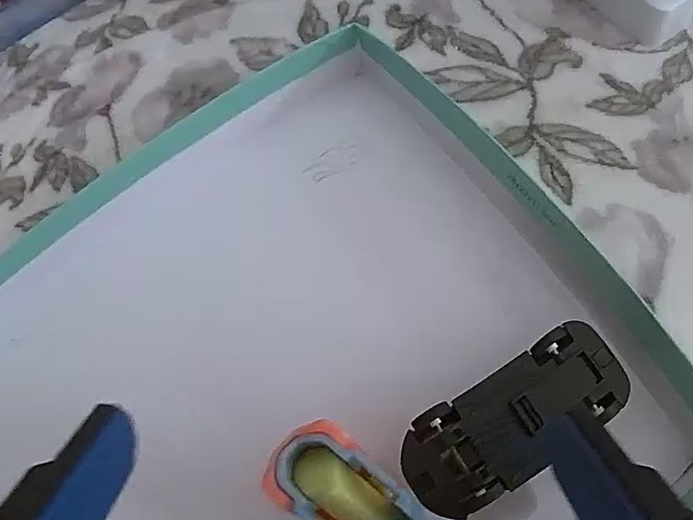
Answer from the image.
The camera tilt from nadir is 26 deg.
